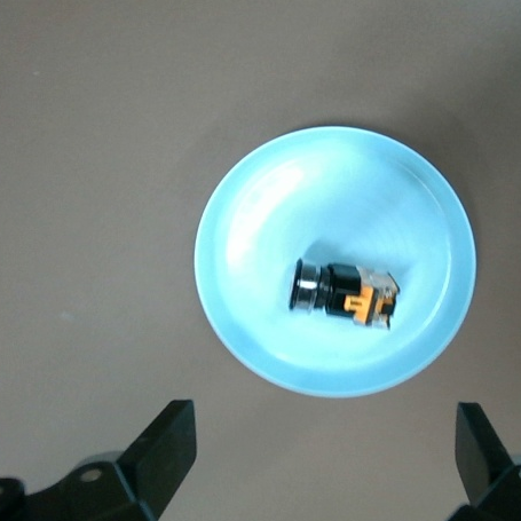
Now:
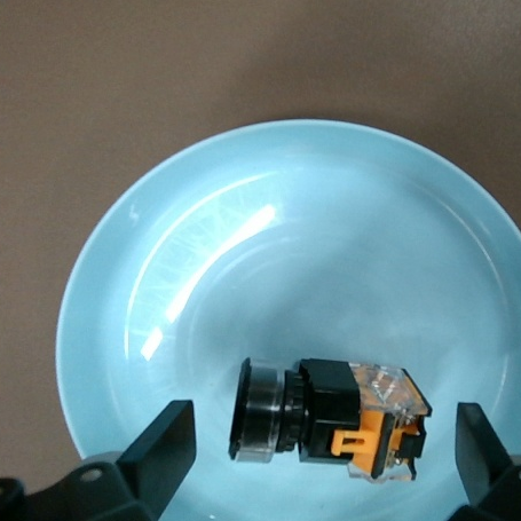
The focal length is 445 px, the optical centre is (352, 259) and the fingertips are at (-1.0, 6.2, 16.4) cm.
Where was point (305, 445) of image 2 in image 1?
[329, 305]
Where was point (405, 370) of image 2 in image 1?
[389, 273]
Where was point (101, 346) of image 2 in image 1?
[216, 249]
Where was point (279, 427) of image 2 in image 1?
[316, 295]
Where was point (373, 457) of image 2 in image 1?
[367, 313]
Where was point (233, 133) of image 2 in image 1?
[296, 133]
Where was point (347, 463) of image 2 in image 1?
[352, 316]
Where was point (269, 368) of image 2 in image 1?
[312, 264]
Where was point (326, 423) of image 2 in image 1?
[342, 292]
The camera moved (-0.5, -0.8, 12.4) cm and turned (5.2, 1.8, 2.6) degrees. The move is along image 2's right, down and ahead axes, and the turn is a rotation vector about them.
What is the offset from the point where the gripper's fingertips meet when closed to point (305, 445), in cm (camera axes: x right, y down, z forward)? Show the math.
In image 1: (329, 305)
Lens distortion: small
Without the rotation = (329, 305) rotated by (-5.2, -1.8, -2.6) degrees = (318, 348)
Parallax in y = 348 - 445 = -97 px
Pixels from centre = 348 - 259 = 89 px
Depth = (focal length * move down - pixels from centre * move ahead) / parallax = (445 * (-0.8) - 89 * 12.4) / (-97) = (-356 - 1103.6) / (-97) = -1459.6 / (-97) = 15.0 cm
Right of the camera = (x - centre x) * depth / focal length = (305 - 352) * 15.0 / 445 = -1.6 cm
Down from the camera = (y - centre y) * depth / focal length = (445 - 259) * 15.0 / 445 = 6.3 cm
From the fingertips = (right, down, depth) - fingertips = (-1.6, 6.3, 15.0) - (-1.0, 6.2, 16.4) = (-0.6, 0.1, -1.4) cm
If I closed now, would that point be between the fingertips? yes
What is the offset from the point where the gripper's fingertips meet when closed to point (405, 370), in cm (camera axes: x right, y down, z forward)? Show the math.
In image 1: (389, 273)
Lens distortion: small
Without the rotation = (389, 273) rotated by (-5.2, -1.8, -2.6) degrees = (377, 312)
Parallax in y = 312 - 370 = -58 px
Pixels from centre = 312 - 259 = 53 px
Depth = (focal length * move down - pixels from centre * move ahead) / parallax = (445 * (-0.8) - 53 * 12.4) / (-58) = (-356 - 657.2) / (-58) = -1013.2 / (-58) = 17.5 cm
Right of the camera = (x - centre x) * depth / focal length = (405 - 352) * 17.5 / 445 = 2.1 cm
Down from the camera = (y - centre y) * depth / focal length = (370 - 259) * 17.5 / 445 = 4.4 cm
From the fingertips = (right, down, depth) - fingertips = (2.1, 4.4, 17.5) - (-1.0, 6.2, 16.4) = (3.1, -1.8, 1.1) cm
If I closed now, would that point be between the fingertips? maybe
